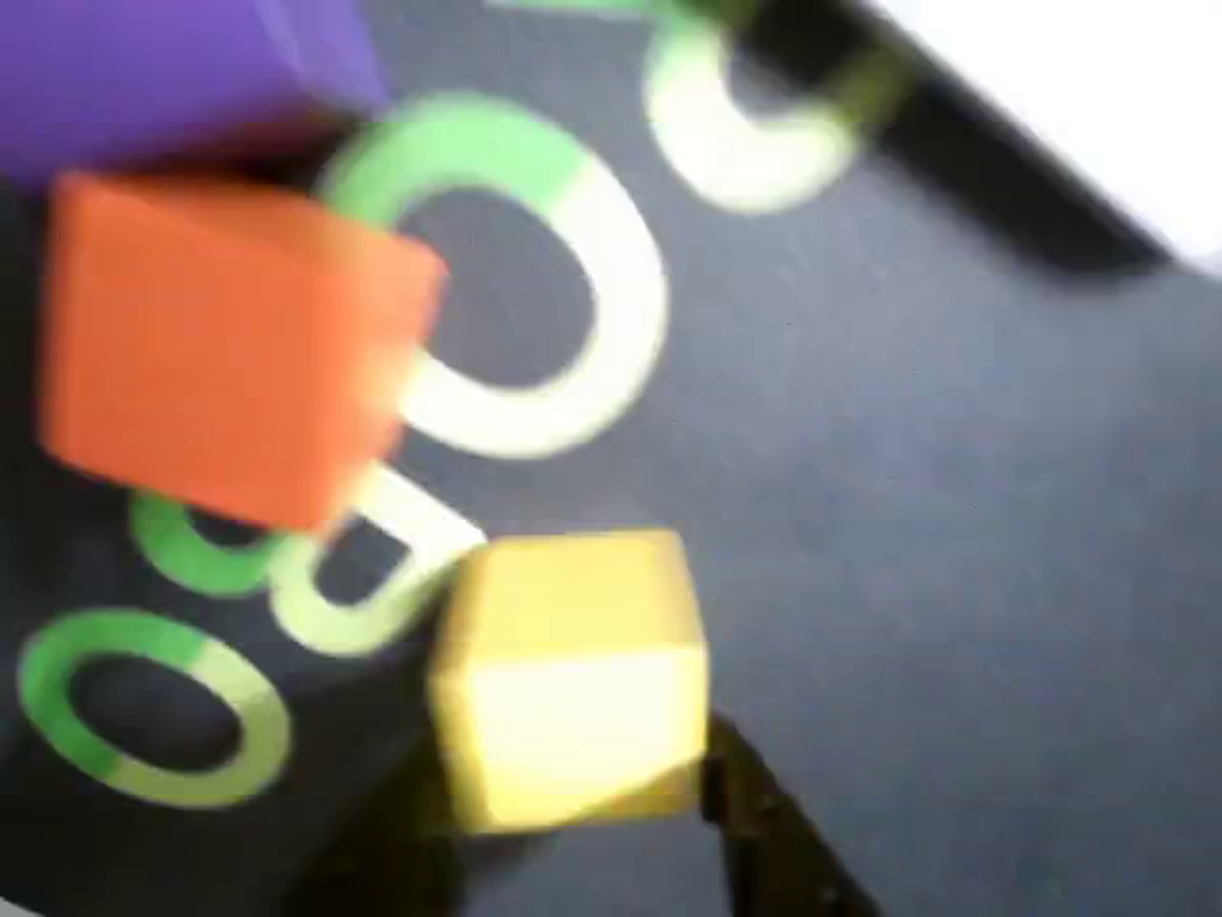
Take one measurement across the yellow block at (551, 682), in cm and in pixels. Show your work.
True span: about 3.3 cm
Edge pixels: (430, 690), (708, 672)
Span in pixels = sqrt((708 - 430)^2 + (690 - 672)^2) = 279 px
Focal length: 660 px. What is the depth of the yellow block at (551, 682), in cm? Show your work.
Distance = focal length * true span / span in pixels = 660 * 3.3 / 279 = 7.8 cm
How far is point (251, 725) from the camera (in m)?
0.115
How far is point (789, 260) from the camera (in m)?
0.084
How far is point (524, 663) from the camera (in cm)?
7.5
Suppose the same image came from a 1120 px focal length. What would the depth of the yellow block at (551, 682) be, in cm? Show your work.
Distance = focal length * true span / span in pixels = 1120 * 3.3 / 279 = 13.2 cm
